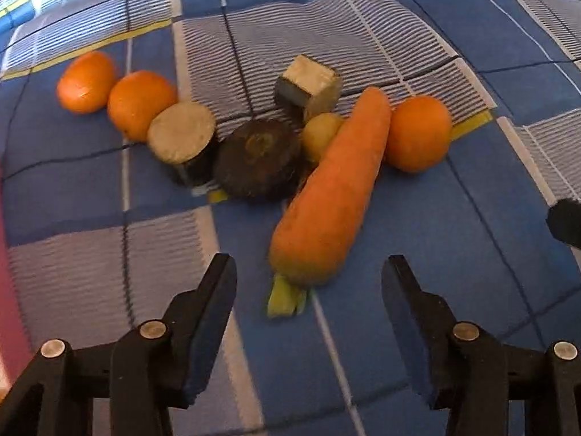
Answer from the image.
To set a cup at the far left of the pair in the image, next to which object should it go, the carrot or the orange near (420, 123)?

the carrot

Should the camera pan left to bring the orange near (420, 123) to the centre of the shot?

no

